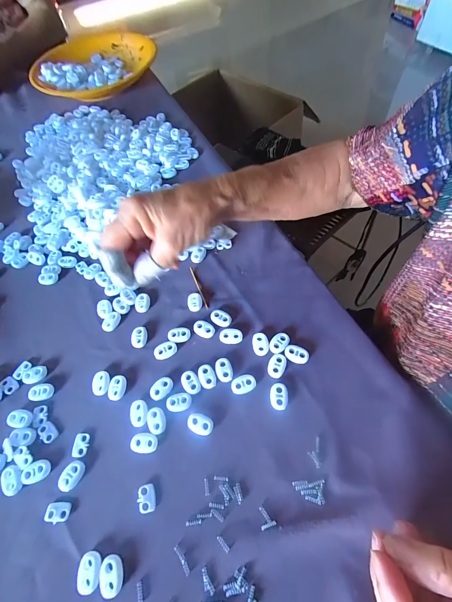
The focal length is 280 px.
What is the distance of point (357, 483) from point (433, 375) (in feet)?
0.357

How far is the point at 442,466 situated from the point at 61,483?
0.305 meters

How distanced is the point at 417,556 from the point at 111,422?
0.766 feet

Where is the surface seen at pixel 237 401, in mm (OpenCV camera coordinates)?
(10, 90, 250)

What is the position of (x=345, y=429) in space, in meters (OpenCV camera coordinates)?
(0.100, 0.108, 0.233)

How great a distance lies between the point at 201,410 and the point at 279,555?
0.114 metres

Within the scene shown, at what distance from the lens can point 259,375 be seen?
0.258 meters

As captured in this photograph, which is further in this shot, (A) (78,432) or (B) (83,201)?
(B) (83,201)

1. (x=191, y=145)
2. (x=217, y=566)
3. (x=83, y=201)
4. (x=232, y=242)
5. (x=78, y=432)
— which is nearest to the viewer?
(x=217, y=566)

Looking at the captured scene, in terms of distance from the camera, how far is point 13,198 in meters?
0.405

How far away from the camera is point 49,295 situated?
12.83 inches

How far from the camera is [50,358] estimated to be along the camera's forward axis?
284mm

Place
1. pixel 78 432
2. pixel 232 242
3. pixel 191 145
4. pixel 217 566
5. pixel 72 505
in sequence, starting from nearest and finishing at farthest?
pixel 217 566, pixel 72 505, pixel 78 432, pixel 232 242, pixel 191 145

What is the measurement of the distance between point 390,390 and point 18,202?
51.9 centimetres

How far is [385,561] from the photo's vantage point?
0.160 meters

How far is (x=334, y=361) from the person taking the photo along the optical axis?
10.19 inches

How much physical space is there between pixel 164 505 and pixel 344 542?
0.441 feet

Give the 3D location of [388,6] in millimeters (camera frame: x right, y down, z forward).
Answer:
(1054, -1912, 1804)

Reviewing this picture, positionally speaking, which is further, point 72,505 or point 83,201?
point 83,201

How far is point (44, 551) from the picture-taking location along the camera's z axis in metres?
0.208

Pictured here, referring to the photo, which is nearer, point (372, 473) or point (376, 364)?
point (372, 473)

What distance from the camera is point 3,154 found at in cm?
46.1

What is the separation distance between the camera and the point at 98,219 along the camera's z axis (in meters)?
0.349
